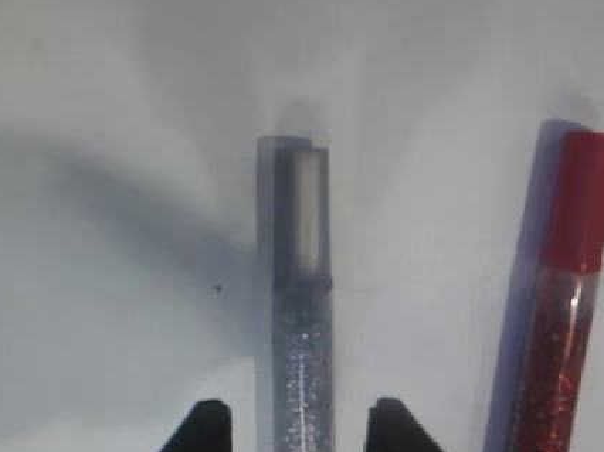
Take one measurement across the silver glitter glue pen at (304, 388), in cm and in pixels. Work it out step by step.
Physical span ≈ 1.4 cm
Opposite edges: (274, 388), (331, 388)
Apparent span = 331 - 274 = 57 px
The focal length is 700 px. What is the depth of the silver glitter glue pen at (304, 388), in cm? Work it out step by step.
Distance = focal length * physical span / apparent span = 700 * 1.4 / 57 = 17.2 cm
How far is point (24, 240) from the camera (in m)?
0.157
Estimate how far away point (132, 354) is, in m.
0.165
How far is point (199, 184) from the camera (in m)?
0.160
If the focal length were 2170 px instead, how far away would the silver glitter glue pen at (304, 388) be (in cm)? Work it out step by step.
Distance = focal length * physical span / apparent span = 2170 * 1.4 / 57 = 53.3 cm
